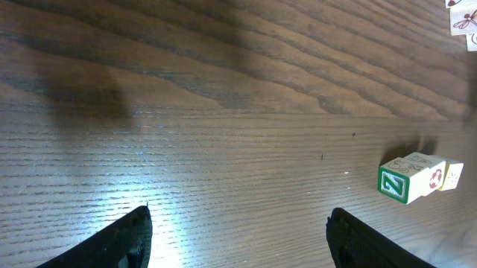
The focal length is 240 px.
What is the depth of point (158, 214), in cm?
14.6
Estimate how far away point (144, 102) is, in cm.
12.7
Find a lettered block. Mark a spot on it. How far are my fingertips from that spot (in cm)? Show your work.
Where the fingertips would meet: at (237, 219), depth ≈ 9.5 cm
Lettered block: at (434, 163), depth ≈ 23.2 cm
Ahead = object depth - fingertip depth = 23.2 - 9.5 = 13.7 cm
Right of the fingertips ≈ 19.0 cm
Down from the fingertips ≈ -0.5 cm
Distance = √(ahead² + right² + down²) = √(13.7² + 19.0² + (-0.5)²) = 23.4 cm
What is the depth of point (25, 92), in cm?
10.4
